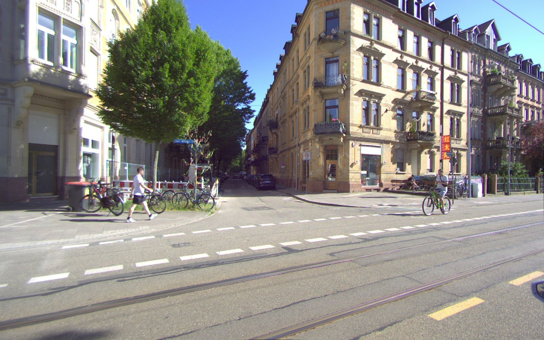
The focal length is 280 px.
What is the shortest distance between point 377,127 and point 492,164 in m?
19.3

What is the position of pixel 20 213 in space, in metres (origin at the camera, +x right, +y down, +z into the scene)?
(-7.80, 1.22, 8.59)

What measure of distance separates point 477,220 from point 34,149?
60.4 ft

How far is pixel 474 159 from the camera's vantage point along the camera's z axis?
32.7 metres

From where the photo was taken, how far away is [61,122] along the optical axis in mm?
14018

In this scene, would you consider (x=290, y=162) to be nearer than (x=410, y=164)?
No

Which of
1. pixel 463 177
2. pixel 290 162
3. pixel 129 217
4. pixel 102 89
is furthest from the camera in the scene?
pixel 290 162

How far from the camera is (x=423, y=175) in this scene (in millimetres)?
25001

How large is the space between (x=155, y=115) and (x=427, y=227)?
11.9 metres

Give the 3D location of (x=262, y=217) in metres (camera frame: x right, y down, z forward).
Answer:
(-0.36, 1.42, 9.07)

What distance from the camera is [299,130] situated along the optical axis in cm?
2749

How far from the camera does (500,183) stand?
23616mm

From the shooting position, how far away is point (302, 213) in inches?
387

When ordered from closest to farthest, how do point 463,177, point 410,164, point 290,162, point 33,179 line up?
1. point 33,179
2. point 463,177
3. point 410,164
4. point 290,162

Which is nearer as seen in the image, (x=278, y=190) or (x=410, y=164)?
(x=278, y=190)

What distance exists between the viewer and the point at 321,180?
2303 cm

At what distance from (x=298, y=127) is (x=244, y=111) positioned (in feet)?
40.9

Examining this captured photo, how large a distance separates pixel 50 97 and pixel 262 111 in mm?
50423

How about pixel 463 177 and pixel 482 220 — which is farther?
pixel 463 177

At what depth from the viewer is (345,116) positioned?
2225cm

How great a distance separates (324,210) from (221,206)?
454 centimetres

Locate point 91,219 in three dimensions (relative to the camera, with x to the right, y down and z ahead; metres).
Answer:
(-5.32, 1.32, 8.13)

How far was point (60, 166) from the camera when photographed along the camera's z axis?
553 inches
